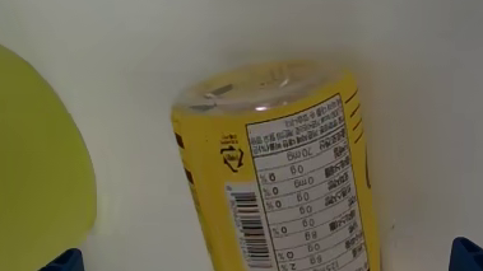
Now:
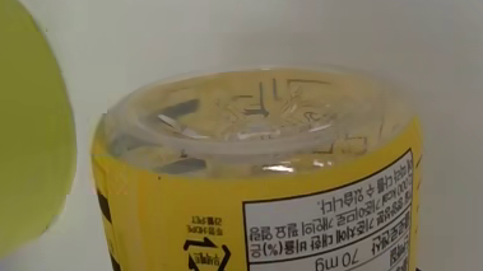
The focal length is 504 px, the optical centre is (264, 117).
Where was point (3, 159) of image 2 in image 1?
[24, 180]
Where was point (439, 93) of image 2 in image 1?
[310, 27]
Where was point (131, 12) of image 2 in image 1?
[84, 34]
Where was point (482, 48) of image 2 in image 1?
out of view
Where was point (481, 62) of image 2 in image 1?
out of view
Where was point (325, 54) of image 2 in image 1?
[221, 22]
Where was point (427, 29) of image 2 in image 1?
out of view
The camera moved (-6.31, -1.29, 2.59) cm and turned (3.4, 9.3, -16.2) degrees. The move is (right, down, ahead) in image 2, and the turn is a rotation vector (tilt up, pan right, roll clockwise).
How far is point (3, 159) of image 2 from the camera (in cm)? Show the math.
Same point in image 1: (24, 180)
Lens distortion: small
Without the rotation = (24, 180) rotated by (-3.4, -9.3, 16.2) degrees = (-100, 129)
Shift in x = -100 - 3 = -103 px
Pixels from centre = -100 - 264 = -364 px
Depth = (focal length * move right - pixels from centre * move ahead) / shift = (504 * (-6.31) - (-364) * 2.59) / (-103) = (-3180.24 - (-942.76)) / (-103) = -2237.48 / (-103) = 21.7 cm
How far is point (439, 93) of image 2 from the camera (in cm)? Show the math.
Same point in image 1: (310, 27)
Lens distortion: small
Without the rotation = (310, 27) rotated by (-3.4, -9.3, 16.2) degrees = (248, 62)
Shift in x = 248 - 439 = -191 px
Pixels from centre = 248 - 264 = -16 px
Depth = (focal length * move right - pixels from centre * move ahead) / shift = (504 * (-6.31) - (-16) * 2.59) / (-191) = (-3180.24 - (-41.44)) / (-191) = -3138.8 / (-191) = 16.4 cm
